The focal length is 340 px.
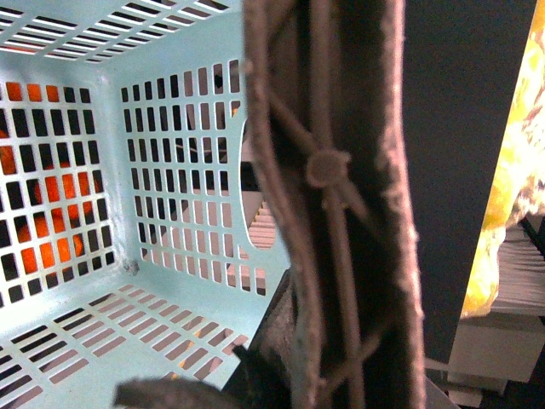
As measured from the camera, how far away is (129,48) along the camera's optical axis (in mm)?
269

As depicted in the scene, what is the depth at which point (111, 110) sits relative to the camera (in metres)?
0.315

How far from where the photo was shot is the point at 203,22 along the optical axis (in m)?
0.237

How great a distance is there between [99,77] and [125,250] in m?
0.170

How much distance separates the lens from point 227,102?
0.258 m

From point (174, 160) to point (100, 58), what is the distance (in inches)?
4.16

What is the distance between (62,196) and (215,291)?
157mm

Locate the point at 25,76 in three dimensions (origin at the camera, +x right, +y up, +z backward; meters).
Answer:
(-0.188, 0.101, -0.257)

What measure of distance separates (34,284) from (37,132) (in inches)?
5.06

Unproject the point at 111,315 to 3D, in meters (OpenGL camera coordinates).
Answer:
(-0.164, -0.109, -0.345)

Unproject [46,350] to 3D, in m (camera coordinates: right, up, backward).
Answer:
(-0.175, -0.110, -0.261)

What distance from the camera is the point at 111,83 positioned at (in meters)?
0.308

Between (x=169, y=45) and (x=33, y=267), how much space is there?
0.217 metres

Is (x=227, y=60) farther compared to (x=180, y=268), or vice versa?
(x=180, y=268)

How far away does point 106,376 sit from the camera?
0.238 meters

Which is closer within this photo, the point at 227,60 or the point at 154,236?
the point at 227,60

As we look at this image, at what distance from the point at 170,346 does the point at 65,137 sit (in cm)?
19.8

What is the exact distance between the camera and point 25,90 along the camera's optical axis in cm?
25.8

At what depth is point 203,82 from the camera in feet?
0.915

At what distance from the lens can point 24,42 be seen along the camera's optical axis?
230 millimetres
